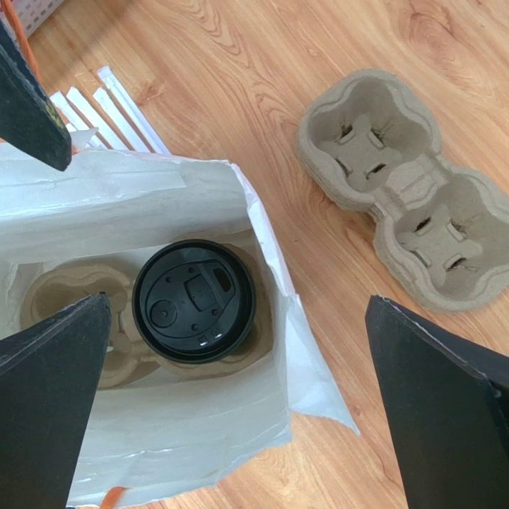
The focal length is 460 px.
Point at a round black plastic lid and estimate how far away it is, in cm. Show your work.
Pixel: (192, 308)
Edge pixels: (194, 240), (194, 363)
Size in the image = 363 − 240 = 123 px
True size ≈ 8.5 cm
Distance = focal length × true size ÷ size in the image = 460 × 8.5 ÷ 123 = 31.8 cm
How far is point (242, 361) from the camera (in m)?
0.380
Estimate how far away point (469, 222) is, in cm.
38.8
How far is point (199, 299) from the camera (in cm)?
31.7
